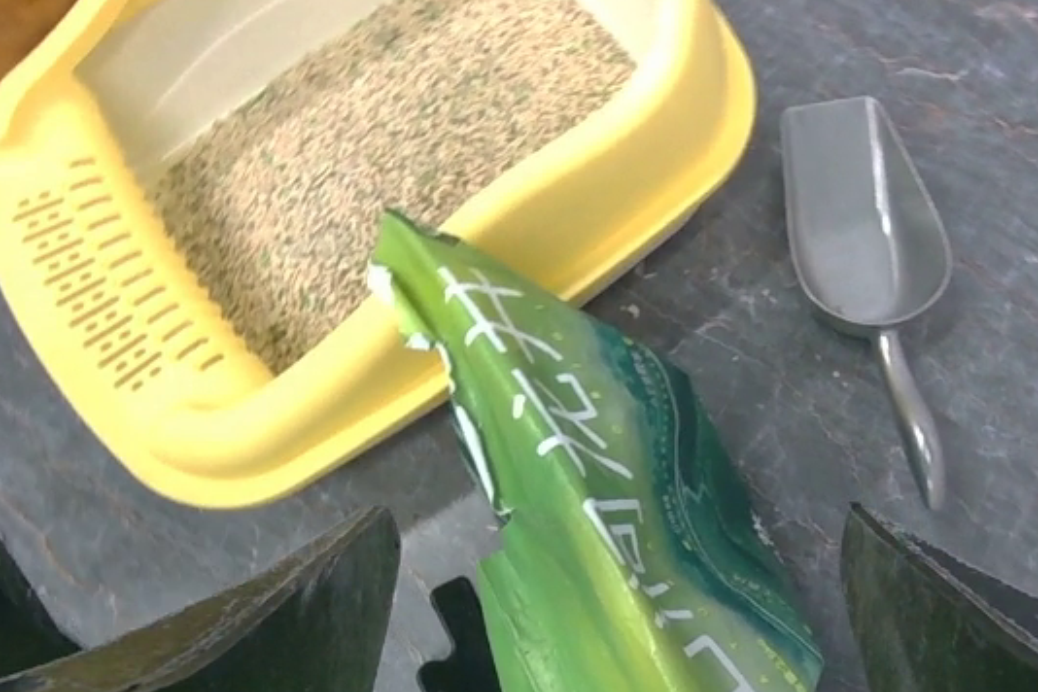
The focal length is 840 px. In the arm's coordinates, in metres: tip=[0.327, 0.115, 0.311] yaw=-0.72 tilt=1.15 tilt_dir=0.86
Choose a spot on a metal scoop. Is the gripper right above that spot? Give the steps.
Metal scoop: at (864, 222)
Where the gripper would land: (630, 573)
Gap right in the picture ≈ 0.129 m
Gap up in the picture ≈ 0.213 m
Picture right, in the arm's axes = (cos(yaw), sin(yaw)) = (cos(-0.72), sin(-0.72)) = (0.752, -0.659)
Picture up, in the arm's axes = (-sin(yaw), cos(yaw)) = (0.659, 0.752)
Move = gap right × picture right + gap up × picture up = 0.129 × (0.752, -0.659) + 0.213 × (0.659, 0.752) = (0.237, 0.075) m
Goal = tip + move = (0.327, 0.115) + (0.237, 0.075) = (0.564, 0.190) m
Length of the move = √(0.237² + 0.075²) = 0.249 m
Lined up (within 0.02 m)? 0.249 ≥ 0.02, so no
